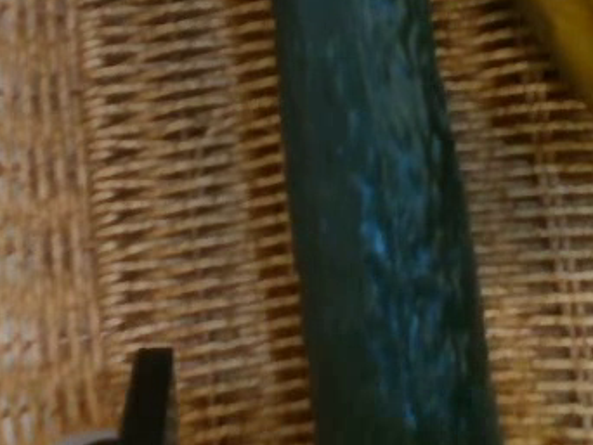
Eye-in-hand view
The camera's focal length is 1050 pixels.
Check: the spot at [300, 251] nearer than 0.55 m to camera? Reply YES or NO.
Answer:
YES
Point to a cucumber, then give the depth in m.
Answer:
[373, 179], 0.213 m
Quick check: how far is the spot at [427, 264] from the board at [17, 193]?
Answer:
Board not found
